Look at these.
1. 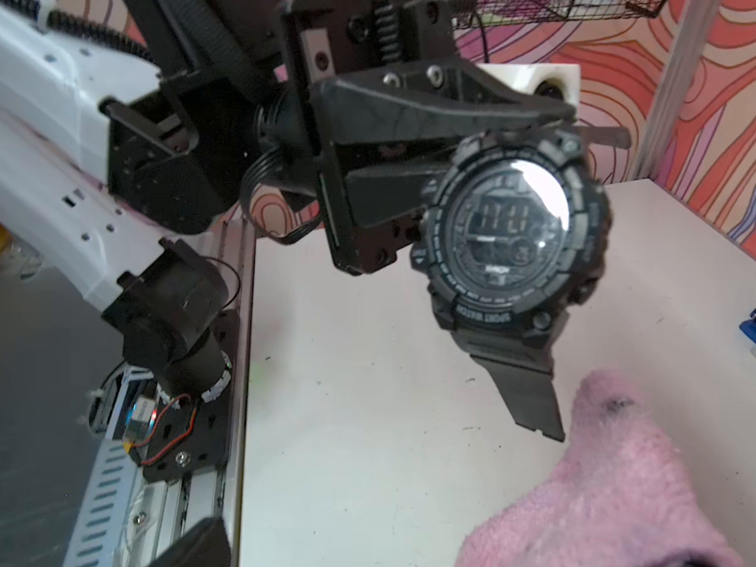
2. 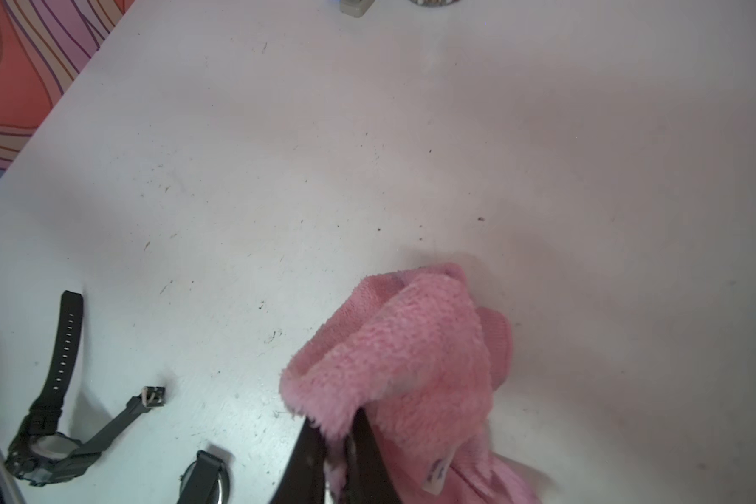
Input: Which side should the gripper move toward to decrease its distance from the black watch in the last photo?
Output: left
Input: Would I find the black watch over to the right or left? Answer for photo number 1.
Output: right
